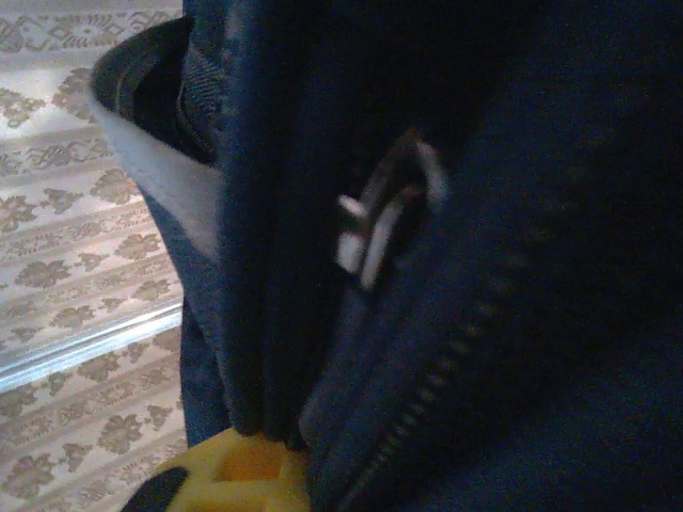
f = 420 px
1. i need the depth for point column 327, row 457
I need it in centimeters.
Approximately 5.9 cm.
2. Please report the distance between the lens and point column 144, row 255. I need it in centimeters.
It's about 69.7 cm away.
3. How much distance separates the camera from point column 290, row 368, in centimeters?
About 6.1 cm from the camera.
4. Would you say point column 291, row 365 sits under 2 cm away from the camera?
No
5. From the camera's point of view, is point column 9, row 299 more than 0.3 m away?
Yes
